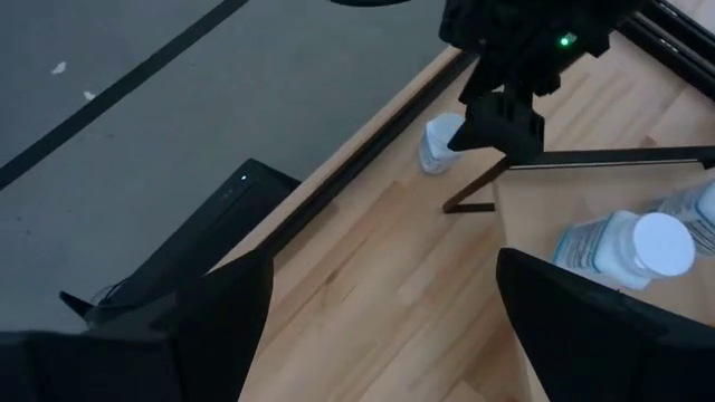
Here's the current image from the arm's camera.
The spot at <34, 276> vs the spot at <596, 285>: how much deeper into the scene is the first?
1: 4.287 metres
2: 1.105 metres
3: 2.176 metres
2

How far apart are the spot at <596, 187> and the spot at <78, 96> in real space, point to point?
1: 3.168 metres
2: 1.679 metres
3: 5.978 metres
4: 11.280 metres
2

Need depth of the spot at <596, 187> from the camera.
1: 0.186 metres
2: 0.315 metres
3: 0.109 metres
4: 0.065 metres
2

